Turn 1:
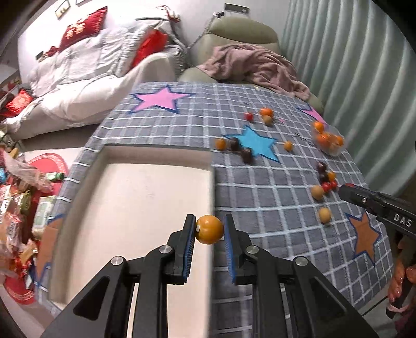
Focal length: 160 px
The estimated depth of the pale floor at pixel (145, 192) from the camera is 0.234 m.
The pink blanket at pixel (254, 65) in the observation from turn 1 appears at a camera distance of 0.807 m.
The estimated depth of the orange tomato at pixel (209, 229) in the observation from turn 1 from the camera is 0.107 m.
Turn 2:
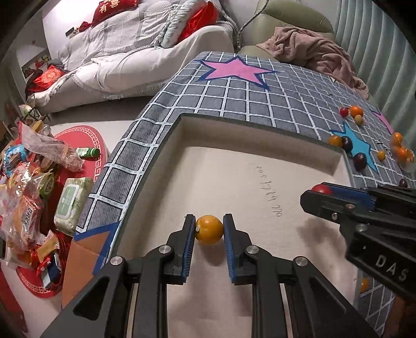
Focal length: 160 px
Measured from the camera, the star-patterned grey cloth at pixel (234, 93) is 0.265 m away.
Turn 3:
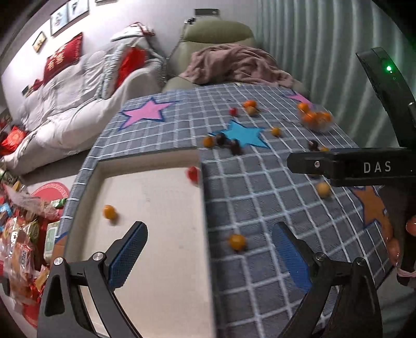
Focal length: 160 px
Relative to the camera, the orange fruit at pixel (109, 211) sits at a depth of 0.205 m.
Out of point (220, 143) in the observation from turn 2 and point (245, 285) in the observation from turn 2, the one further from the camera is point (220, 143) in the observation from turn 2.
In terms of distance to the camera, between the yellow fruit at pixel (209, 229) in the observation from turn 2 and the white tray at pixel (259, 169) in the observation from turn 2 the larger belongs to the white tray.
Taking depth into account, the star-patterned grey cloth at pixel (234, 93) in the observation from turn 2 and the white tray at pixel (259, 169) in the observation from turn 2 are 0.175 m apart.
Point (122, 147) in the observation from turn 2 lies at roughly 0.184 m from the camera.
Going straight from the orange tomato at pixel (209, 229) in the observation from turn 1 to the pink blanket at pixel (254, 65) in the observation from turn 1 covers 1.066 m.
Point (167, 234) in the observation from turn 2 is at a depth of 0.134 m.
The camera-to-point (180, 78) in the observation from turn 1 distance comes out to 0.803 m.
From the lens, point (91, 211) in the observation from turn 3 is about 0.224 m away.
